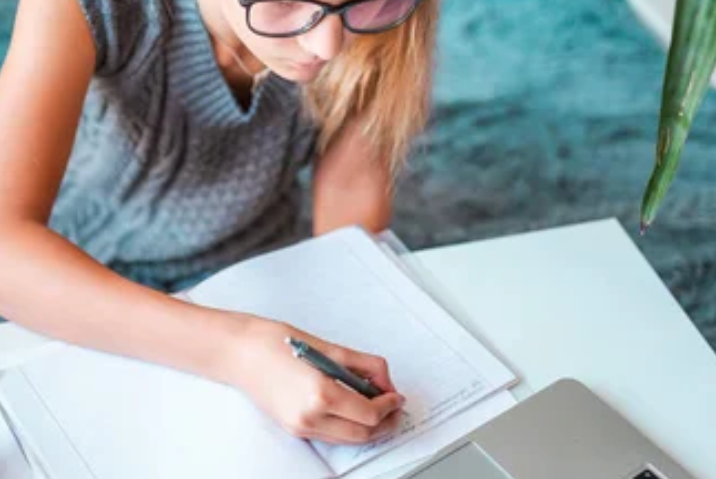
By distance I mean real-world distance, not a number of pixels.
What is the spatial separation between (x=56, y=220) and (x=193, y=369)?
0.49 meters

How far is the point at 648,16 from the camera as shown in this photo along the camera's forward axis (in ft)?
6.46

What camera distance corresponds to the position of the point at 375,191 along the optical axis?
109 cm

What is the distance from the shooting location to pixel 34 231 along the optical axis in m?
0.88

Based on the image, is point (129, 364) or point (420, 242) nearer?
point (129, 364)

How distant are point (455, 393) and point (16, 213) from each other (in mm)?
359

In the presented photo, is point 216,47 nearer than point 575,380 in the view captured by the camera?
No

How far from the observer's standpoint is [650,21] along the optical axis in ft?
6.45

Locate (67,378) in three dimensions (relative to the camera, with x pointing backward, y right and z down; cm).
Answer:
(-81, -20, 10)

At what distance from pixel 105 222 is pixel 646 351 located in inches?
23.1

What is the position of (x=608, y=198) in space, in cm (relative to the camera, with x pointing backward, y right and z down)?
(-168, 35, -6)

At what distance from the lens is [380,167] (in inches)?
42.8

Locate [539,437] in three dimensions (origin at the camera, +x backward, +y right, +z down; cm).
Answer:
(-79, 12, 13)

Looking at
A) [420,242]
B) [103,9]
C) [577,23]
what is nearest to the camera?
[103,9]

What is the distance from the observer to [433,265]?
925 mm

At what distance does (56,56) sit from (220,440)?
0.34m

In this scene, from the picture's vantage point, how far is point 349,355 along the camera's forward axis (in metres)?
0.79

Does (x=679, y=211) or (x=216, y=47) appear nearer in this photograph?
(x=216, y=47)

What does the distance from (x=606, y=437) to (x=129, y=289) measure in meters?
0.35

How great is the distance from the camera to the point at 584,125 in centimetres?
178

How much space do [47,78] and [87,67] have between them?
1.7 inches

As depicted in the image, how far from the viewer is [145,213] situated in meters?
1.17

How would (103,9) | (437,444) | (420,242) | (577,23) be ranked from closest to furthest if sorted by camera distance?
1. (437,444)
2. (103,9)
3. (420,242)
4. (577,23)
